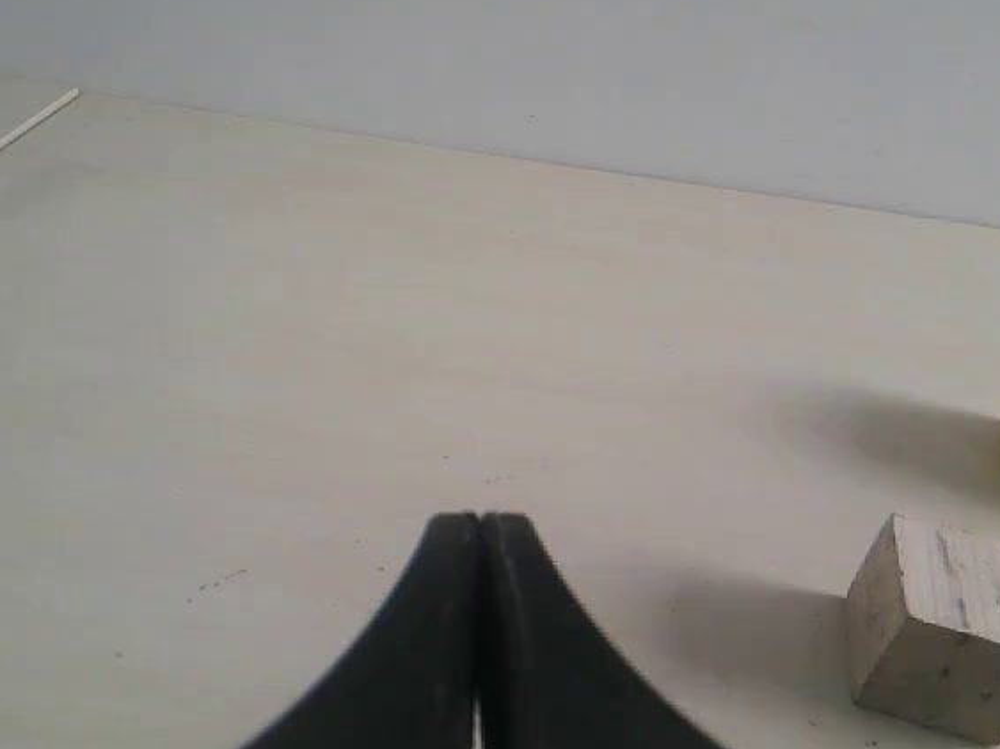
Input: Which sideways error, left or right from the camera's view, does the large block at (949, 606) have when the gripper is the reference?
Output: right
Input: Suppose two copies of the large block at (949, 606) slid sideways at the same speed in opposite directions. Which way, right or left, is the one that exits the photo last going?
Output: left
